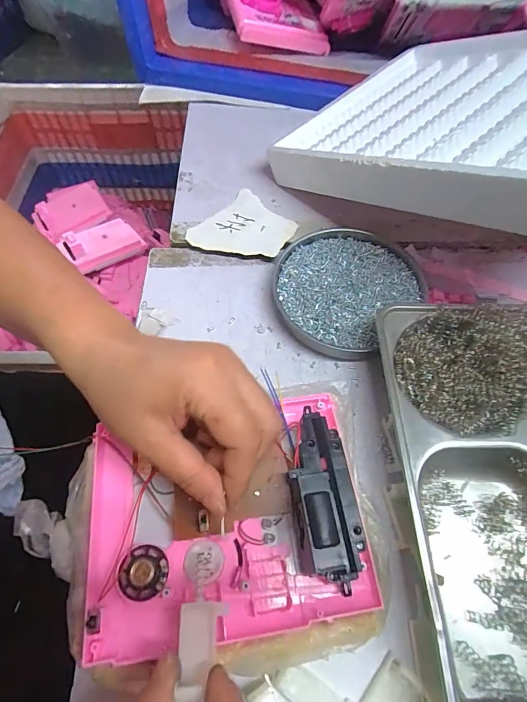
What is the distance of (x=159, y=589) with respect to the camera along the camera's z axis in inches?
8.59

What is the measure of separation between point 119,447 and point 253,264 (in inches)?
8.68

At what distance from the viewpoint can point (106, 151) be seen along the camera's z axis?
44.19 inches

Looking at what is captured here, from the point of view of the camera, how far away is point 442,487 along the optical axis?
276 mm

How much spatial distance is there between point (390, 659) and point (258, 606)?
0.295 feet

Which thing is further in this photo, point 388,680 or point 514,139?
point 514,139

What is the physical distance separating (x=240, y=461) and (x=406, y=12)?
58.2 cm

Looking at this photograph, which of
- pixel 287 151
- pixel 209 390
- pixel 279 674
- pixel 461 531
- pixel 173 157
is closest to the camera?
pixel 209 390

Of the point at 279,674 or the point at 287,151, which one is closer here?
the point at 279,674

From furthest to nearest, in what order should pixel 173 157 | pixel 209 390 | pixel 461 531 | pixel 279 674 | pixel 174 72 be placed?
pixel 173 157
pixel 174 72
pixel 461 531
pixel 279 674
pixel 209 390

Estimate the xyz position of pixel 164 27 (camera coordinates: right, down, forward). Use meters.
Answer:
(-0.137, -0.446, 0.529)

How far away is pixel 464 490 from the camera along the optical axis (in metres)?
0.275

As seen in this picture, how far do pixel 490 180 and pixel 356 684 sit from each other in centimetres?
31.9

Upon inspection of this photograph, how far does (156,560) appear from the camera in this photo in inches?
8.90

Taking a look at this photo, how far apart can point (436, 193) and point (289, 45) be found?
16.36 inches

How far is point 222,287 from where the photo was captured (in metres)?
0.375

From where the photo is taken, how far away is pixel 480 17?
1.558 feet

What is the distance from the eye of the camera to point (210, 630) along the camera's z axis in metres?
0.193

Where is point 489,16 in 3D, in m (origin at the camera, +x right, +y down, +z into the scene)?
(0.278, -0.411, 0.472)

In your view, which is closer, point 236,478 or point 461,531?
point 236,478

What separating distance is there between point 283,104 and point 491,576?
0.559 metres

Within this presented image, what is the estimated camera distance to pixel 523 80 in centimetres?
33.9

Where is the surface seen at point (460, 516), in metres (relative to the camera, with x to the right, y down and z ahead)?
(0.138, 0.116, 0.269)
